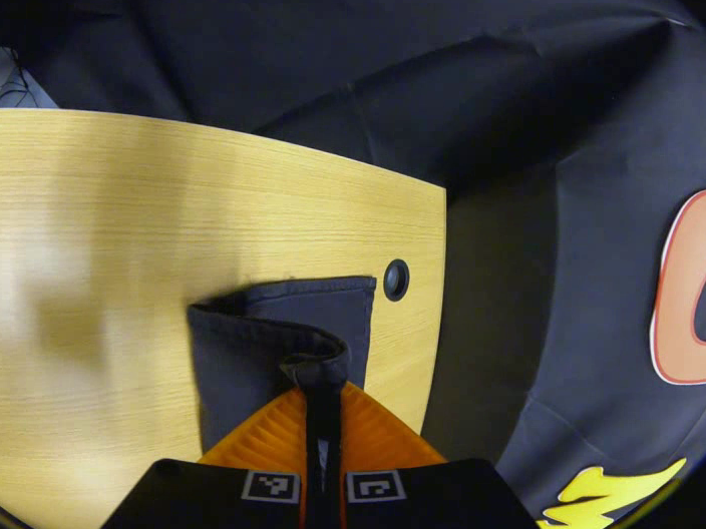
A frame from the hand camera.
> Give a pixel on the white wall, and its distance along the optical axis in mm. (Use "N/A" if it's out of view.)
N/A
> farther from camera: the spot at pixel (185, 222) than the black booth wall at (572, 141)? (yes/no)
(Use "N/A" if it's out of view.)
No
